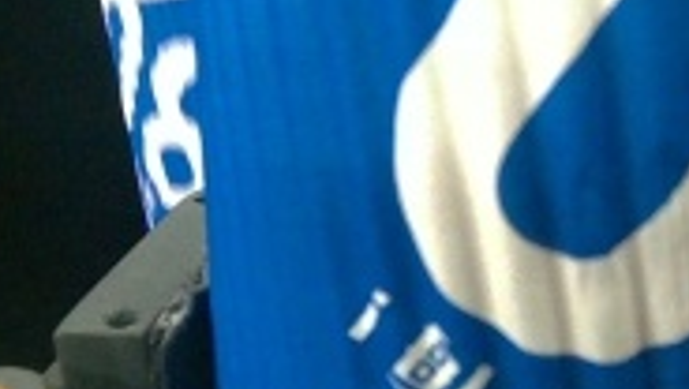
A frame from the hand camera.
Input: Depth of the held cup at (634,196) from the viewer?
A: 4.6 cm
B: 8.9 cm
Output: A: 4.6 cm
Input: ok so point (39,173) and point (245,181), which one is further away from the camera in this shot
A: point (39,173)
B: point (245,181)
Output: A: point (39,173)
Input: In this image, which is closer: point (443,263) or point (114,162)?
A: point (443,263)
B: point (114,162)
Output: A: point (443,263)
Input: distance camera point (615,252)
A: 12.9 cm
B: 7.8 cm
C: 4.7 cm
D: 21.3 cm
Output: C: 4.7 cm
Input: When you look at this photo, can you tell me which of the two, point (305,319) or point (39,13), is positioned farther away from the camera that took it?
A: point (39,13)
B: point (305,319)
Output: A: point (39,13)
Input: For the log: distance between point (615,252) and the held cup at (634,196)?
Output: 0.4 cm.
